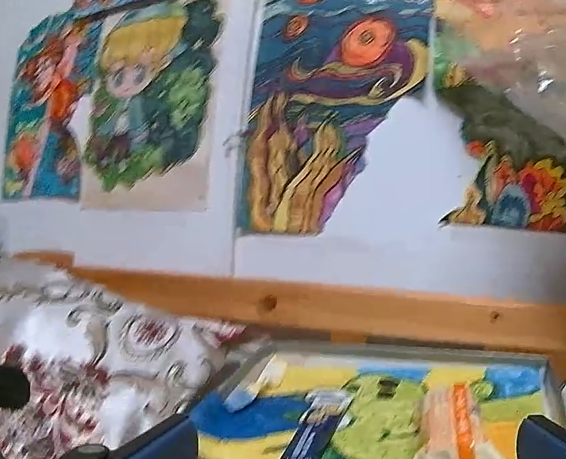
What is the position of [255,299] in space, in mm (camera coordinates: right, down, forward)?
(-37, 92, 656)

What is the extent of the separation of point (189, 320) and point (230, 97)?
0.343 meters

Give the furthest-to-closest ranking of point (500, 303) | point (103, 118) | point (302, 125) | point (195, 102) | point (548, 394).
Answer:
1. point (103, 118)
2. point (195, 102)
3. point (302, 125)
4. point (500, 303)
5. point (548, 394)

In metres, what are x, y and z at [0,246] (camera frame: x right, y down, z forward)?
(-0.599, 0.016, 0.934)

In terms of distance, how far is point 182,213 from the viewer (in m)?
0.773

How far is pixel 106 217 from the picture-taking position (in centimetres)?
82.5

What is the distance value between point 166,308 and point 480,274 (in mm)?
438

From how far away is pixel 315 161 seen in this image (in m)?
0.703

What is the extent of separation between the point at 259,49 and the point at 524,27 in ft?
1.279

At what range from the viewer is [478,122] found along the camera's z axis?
0.627 m

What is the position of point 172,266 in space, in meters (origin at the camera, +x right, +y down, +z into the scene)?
(-0.176, 0.056, 0.779)

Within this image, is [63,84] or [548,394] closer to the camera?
[548,394]

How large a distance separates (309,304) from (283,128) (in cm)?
26.0

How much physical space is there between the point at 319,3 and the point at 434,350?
0.527 meters

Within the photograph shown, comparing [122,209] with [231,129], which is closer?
[231,129]

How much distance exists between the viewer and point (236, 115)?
74.5cm

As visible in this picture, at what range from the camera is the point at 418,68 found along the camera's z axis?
2.151 ft

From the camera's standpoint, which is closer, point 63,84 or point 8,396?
point 8,396

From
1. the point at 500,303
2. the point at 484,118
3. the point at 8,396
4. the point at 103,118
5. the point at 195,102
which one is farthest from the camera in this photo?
the point at 103,118

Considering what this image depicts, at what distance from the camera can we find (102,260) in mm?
828

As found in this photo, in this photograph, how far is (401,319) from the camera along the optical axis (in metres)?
0.590

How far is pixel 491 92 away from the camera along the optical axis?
2.026 ft

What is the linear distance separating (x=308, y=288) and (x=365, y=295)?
0.074m
